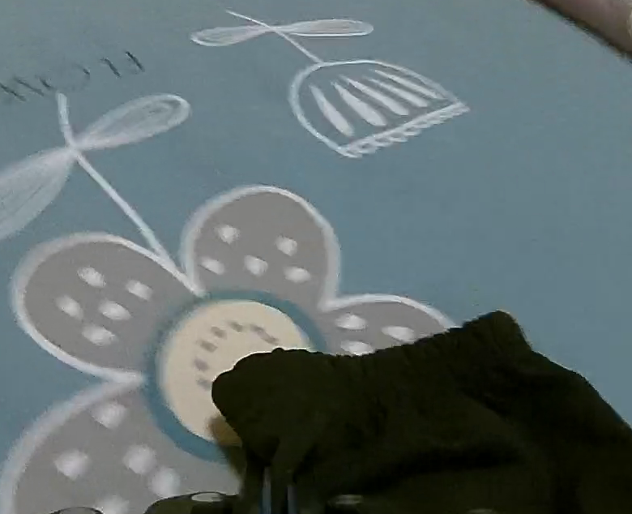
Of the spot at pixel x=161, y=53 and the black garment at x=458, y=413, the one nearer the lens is the black garment at x=458, y=413.
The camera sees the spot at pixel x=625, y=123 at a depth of 15.1 in.
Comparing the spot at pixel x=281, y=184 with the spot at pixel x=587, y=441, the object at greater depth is the spot at pixel x=281, y=184.
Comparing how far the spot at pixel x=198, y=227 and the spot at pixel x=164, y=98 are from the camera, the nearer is the spot at pixel x=198, y=227.
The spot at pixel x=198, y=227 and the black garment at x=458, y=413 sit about 4.9 in from each other.
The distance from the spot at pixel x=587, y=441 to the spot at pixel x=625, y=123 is 12.1 in.
